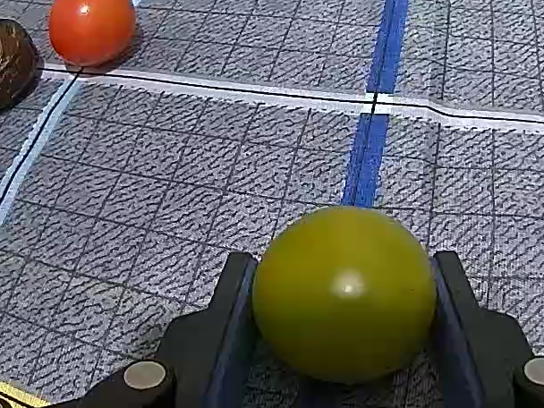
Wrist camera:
Q1. To get to the small red tomato seen at (91, 16), what vertical direction in the photo does the green fruit seen at (344, 291) need to move in?
A1. up

Q2. Is the green fruit seen at (344, 291) less than 1 cm wide from edge to edge? True or false?
A2. false

Q3. Which direction, right or left, gets the green fruit seen at (344, 291) over to the small red tomato seen at (91, 16)?
A3. left

Q4. Which way does the green fruit seen at (344, 291) need to move relative to the camera to reach the small red tomato seen at (91, 16), farther or closer?
A4. farther

